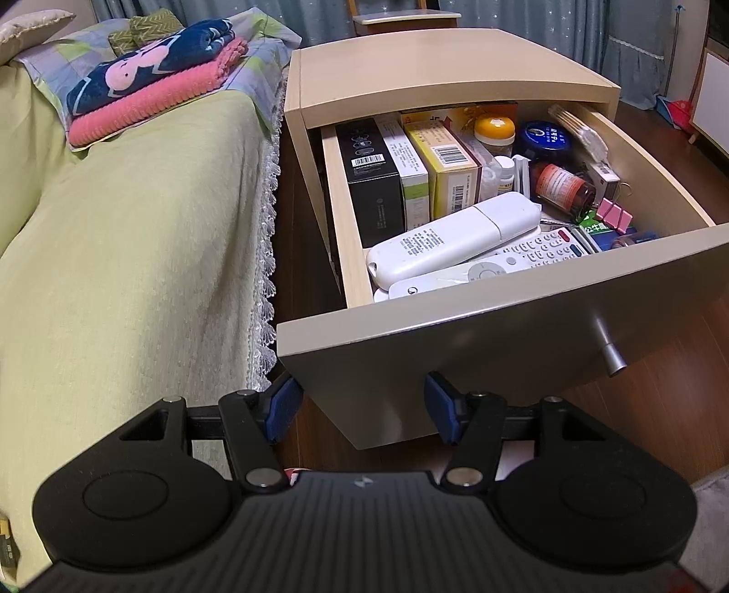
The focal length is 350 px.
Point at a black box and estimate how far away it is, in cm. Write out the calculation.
Pixel: (373, 178)
Endpoints: (348, 187), (399, 175)
Size in the image = √((399 − 348)² + (187 − 175)²) = 52 px
Physical size ≈ 4.1 cm
Depth = focal length × physical size ÷ size in the image = 350 × 4.1 ÷ 52 = 27.6 cm
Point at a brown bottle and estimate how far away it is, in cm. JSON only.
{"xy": [560, 188], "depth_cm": 29.3}
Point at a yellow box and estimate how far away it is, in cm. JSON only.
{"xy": [451, 169], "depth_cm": 26.3}
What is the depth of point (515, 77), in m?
0.289
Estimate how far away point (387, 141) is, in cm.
30.0
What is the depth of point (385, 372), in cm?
13.1
